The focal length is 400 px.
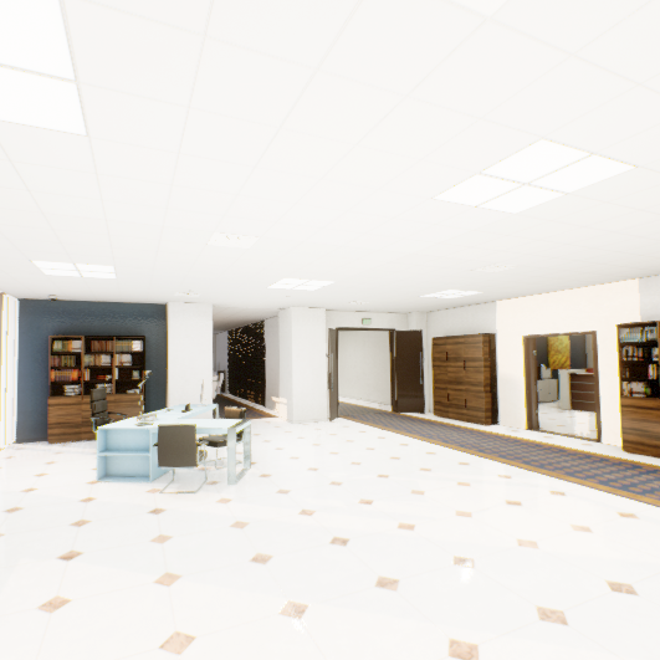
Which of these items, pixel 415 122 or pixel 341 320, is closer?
pixel 415 122

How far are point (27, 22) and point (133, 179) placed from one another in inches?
53.7

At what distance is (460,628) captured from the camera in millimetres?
2496

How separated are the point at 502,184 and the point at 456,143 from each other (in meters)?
0.84

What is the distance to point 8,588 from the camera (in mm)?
2782

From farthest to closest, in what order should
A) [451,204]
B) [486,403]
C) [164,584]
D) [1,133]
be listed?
1. [486,403]
2. [451,204]
3. [164,584]
4. [1,133]

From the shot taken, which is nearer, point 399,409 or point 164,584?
point 164,584

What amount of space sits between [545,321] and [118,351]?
9.29 m

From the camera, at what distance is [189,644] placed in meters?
2.28

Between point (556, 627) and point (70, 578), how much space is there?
11.3 feet

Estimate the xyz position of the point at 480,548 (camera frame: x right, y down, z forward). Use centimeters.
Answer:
(131, 192, 354)

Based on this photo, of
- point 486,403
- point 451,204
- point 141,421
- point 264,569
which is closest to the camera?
point 264,569

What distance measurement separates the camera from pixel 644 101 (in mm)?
2205

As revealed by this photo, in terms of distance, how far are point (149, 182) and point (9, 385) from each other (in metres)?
7.64

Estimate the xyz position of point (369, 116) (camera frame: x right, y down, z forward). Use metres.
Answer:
(0.21, -1.16, 2.21)

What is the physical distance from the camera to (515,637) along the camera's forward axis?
2.43 metres

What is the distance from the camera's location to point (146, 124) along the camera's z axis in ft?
7.14

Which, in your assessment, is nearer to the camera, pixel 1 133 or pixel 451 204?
pixel 1 133

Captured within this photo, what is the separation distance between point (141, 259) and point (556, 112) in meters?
4.63

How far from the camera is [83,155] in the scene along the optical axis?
8.10ft

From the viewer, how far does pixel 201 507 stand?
4405mm

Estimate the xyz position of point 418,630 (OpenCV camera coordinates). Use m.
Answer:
(0.54, 1.86, 2.46)

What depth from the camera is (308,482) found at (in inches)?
210
